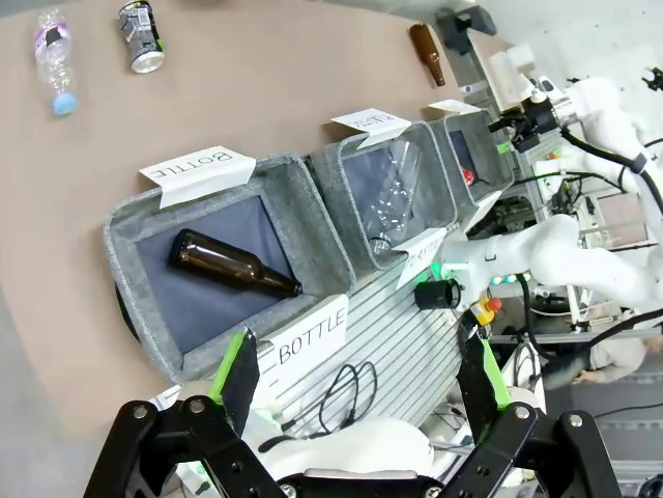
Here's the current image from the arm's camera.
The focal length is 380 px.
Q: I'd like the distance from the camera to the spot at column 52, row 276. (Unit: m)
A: About 0.370 metres
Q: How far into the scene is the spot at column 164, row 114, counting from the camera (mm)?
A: About 484 millimetres
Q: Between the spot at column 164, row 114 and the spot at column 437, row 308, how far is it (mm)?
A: About 871 millimetres
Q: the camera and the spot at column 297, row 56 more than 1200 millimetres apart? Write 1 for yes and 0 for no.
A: 0
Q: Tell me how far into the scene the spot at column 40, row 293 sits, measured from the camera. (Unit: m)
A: About 0.358 metres
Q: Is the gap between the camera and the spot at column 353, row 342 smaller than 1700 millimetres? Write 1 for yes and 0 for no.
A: 1
